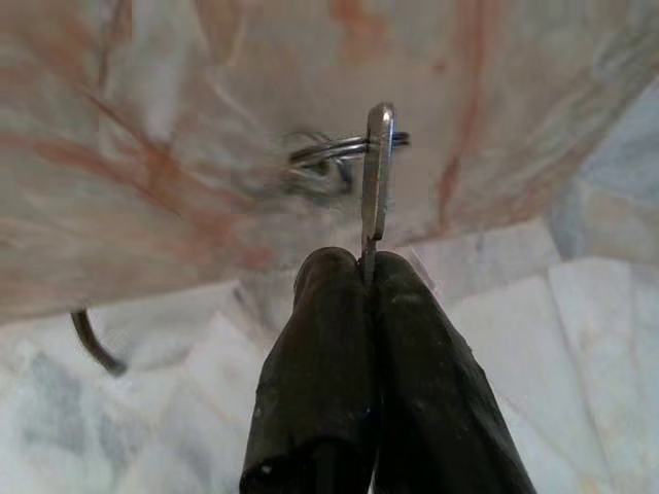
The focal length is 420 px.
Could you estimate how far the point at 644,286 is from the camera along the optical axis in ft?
2.448

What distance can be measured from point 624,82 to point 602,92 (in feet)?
0.049

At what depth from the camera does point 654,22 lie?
0.267m

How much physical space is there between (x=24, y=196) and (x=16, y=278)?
15.6 centimetres

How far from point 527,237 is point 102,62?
759mm

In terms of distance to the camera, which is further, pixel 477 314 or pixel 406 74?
pixel 477 314

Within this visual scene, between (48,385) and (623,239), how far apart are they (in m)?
1.096

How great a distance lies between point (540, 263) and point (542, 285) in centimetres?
4.2

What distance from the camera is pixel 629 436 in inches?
25.33

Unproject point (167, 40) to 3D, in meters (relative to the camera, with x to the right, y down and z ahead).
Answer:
(-0.086, -0.104, 0.213)

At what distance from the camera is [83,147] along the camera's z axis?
26.7cm

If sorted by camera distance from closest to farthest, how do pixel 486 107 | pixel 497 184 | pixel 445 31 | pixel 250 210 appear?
1. pixel 445 31
2. pixel 486 107
3. pixel 250 210
4. pixel 497 184

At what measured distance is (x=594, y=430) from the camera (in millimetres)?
650

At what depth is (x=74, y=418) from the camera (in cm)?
69.4

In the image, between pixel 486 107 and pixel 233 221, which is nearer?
pixel 486 107

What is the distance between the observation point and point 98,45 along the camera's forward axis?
0.682ft

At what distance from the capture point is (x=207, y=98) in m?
0.250

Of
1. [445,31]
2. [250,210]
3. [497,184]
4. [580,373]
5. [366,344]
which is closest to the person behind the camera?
[366,344]

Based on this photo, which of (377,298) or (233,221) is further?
(233,221)

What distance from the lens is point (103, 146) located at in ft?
0.883

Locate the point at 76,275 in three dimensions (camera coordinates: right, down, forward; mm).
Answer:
(-264, 37, 421)

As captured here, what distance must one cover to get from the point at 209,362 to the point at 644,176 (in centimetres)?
92.1

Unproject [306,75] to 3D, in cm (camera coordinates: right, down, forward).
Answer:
(-1.5, -10.1, 25.1)
